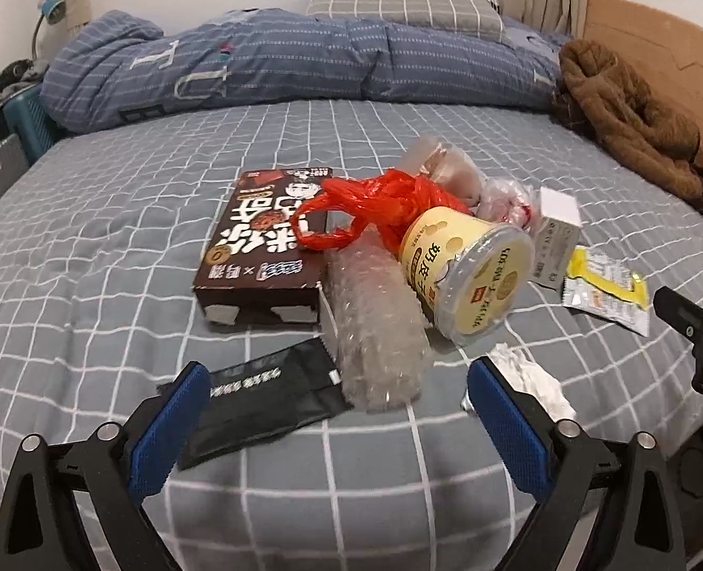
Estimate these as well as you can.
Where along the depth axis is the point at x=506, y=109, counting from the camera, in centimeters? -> Around 76.8 centimeters.
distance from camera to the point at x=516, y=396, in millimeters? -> Around 85 millimeters.
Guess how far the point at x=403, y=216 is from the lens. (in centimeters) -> That's 21.6 centimeters.
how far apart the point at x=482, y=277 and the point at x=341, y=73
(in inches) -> Estimated: 26.5 inches.
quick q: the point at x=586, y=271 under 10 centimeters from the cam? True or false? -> false
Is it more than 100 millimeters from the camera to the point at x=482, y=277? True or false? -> true
